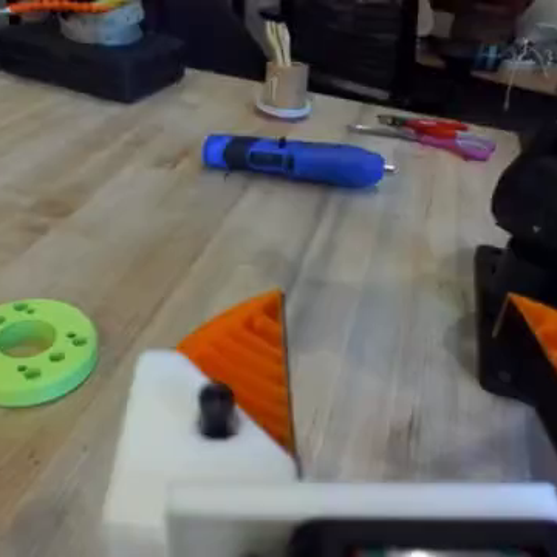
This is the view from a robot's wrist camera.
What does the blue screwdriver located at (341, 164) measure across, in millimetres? 41 mm
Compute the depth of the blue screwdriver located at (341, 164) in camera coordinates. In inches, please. 24.8 in
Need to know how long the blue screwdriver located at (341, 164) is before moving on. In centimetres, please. 20.5 cm
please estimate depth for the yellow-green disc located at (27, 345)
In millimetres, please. 391 mm
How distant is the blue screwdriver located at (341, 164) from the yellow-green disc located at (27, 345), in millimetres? 390 mm
